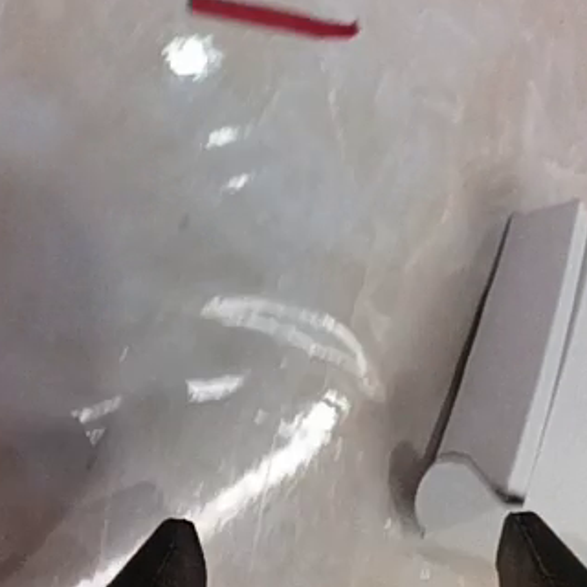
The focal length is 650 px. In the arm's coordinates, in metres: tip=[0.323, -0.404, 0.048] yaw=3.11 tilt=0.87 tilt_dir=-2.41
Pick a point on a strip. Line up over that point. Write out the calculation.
Strip: at (239, 11)
Spot straight below the gripper: (227, 491)
Gap right in the image ≈ 0.002 m
Gap up in the image ≈ 0.099 m
Image right, in the arm's axes = (cos(yaw), sin(yaw)) = (cos(3.11), sin(3.11)) = (-1.000, 0.032)
Image up, in the arm's axes = (-sin(yaw), cos(yaw)) = (-0.032, -1.000)
Move = gap right × image right + gap up × image up = 0.002 × (-1.000, 0.032) + 0.099 × (-0.032, -1.000) = (-0.005, -0.099) m
Target = tip + move = (0.323, -0.404) + (-0.005, -0.099) = (0.318, -0.503) m
Length of the move = √((-0.005)² + (-0.099)²) = 0.099 m
Lined up before moving (within 0.02 m)? 0.099 ≥ 0.02, so no
